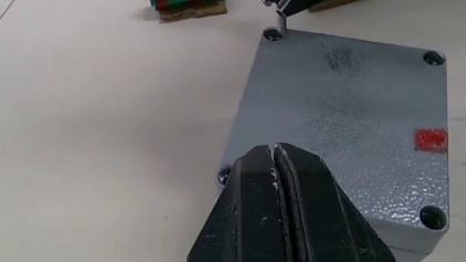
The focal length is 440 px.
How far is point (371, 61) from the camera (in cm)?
15.0
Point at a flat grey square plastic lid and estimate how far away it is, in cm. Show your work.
Position in the image: (352, 119)
Edges: (240, 103), (447, 171)
Size in the image = √((447 − 240)² + (171 − 103)²) = 218 px
Real size ≈ 6.6 cm
Distance from the camera = focal length × real size / size in the image = 440 × 6.6 / 218 = 13.3 cm
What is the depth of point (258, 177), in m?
0.07
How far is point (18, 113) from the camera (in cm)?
22.3
